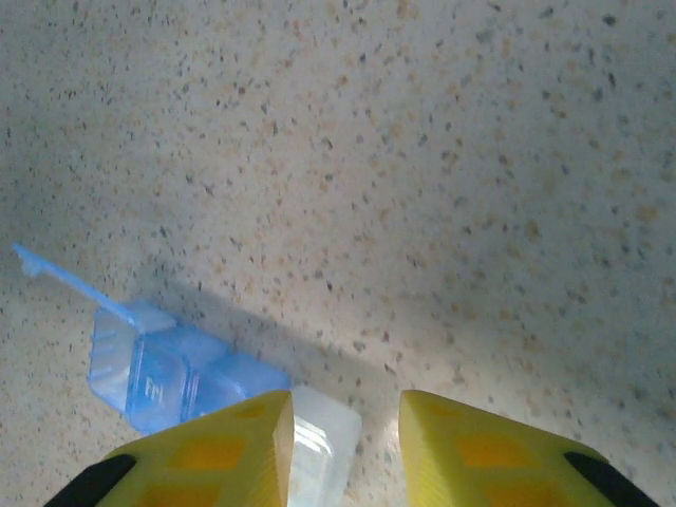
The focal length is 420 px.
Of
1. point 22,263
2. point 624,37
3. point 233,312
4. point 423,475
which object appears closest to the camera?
point 423,475

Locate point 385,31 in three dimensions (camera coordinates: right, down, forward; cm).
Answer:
(1.3, -6.6, 12.0)

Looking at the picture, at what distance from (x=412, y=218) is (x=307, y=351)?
0.06 metres

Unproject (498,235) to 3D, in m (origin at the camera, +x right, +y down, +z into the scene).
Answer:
(0.042, -0.006, 0.109)

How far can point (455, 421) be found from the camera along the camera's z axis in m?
0.07

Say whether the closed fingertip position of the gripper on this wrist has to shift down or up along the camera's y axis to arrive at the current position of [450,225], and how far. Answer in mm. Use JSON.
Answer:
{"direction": "up", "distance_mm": 44}

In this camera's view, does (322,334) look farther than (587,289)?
Yes

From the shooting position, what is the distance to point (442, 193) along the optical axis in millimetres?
116

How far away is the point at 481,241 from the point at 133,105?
0.15m

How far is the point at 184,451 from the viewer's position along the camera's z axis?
68 millimetres

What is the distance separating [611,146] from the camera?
96mm

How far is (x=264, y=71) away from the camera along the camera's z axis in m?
0.14

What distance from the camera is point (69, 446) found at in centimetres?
22.2

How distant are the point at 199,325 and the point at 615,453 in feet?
0.47

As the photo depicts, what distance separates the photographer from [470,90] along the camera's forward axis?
0.11 meters

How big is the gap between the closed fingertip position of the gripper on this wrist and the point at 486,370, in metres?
0.04

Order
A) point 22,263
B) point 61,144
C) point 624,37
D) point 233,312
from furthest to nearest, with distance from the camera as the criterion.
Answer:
point 22,263, point 61,144, point 233,312, point 624,37

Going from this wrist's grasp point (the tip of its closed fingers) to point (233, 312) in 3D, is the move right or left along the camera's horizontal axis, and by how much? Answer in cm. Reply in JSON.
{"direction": "left", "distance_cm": 4.1}

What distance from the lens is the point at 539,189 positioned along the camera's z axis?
4.09 inches

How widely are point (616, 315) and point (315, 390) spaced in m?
0.09

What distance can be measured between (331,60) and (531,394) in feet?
0.37

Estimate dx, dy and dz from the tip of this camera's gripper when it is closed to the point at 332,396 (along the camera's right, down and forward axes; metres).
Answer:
(-0.004, 0.012, 0.045)

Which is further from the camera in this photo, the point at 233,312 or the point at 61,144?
the point at 61,144

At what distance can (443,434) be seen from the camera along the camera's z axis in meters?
0.07

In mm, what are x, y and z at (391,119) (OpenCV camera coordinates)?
(15, -40, 121)

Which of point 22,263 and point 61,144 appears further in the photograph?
point 22,263

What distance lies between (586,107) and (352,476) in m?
0.13
